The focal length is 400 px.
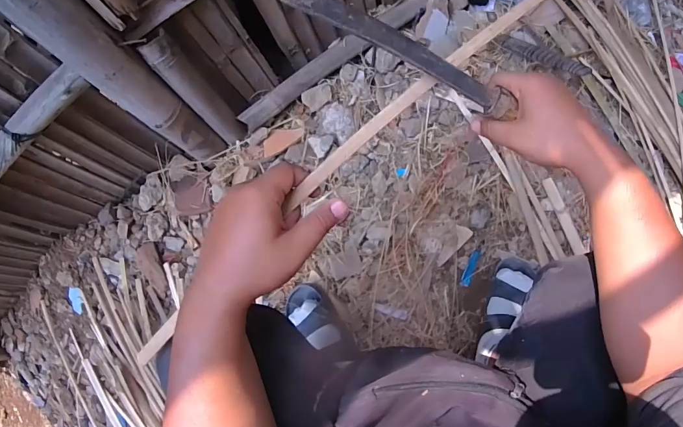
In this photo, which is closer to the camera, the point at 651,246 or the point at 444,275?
the point at 651,246

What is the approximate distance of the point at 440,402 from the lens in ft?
1.084

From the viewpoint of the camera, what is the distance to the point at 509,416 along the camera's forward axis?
31.7cm

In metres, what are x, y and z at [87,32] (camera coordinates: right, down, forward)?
(-0.342, -0.228, 0.402)

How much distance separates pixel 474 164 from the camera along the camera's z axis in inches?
29.22

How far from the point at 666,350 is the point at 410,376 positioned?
0.755ft

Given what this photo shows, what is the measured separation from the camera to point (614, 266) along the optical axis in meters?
0.276

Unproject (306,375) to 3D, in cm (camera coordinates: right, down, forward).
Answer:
(-4.2, 17.2, 40.5)

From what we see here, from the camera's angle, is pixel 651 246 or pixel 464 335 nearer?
pixel 651 246

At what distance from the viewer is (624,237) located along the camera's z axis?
26.8cm

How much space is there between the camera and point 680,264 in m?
0.228

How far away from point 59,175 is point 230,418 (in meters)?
0.659

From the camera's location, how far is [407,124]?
0.759 meters

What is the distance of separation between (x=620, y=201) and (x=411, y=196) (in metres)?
0.478

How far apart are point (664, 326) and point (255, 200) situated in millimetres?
343

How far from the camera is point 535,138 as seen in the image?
0.322m

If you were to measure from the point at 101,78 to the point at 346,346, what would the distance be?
57.9 centimetres

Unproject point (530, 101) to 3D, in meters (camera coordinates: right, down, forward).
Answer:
(0.169, -0.104, 0.325)

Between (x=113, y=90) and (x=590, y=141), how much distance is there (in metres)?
0.590

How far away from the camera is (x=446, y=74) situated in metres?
0.337
